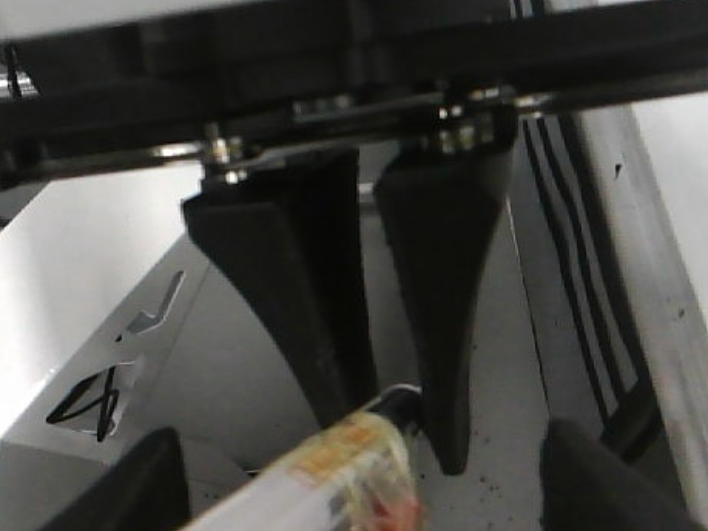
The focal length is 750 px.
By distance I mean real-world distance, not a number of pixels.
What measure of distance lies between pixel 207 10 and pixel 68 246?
0.35 m

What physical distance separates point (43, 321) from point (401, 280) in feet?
1.17

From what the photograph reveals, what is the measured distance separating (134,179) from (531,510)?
31.02 inches

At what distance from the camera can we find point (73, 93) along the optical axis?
0.474ft

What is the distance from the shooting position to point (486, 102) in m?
0.13

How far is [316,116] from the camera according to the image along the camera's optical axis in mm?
130

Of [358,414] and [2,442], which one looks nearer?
[358,414]

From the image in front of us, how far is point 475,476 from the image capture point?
1.06 meters

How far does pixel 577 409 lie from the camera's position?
519mm

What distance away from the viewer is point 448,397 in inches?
5.79

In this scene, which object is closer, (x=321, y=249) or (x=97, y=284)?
(x=321, y=249)

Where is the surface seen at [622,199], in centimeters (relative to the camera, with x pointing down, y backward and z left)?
(-2.3, -26.9, -9.6)

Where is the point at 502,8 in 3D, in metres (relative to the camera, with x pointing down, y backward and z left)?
(-0.041, -0.122, -0.024)

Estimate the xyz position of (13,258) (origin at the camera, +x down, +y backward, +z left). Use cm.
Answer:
(-0.4, -44.1, 19.7)

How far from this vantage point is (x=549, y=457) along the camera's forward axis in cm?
10.8

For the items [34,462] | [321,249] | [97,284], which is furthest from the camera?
[34,462]

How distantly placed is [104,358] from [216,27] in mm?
381

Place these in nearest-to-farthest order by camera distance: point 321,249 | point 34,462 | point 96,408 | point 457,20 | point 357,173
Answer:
point 457,20 → point 321,249 → point 357,173 → point 34,462 → point 96,408

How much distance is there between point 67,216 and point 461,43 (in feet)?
1.20

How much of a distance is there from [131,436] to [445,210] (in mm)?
459

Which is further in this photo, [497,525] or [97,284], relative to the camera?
[497,525]

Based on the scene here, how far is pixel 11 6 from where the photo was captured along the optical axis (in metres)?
0.06

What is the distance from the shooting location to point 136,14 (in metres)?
0.07
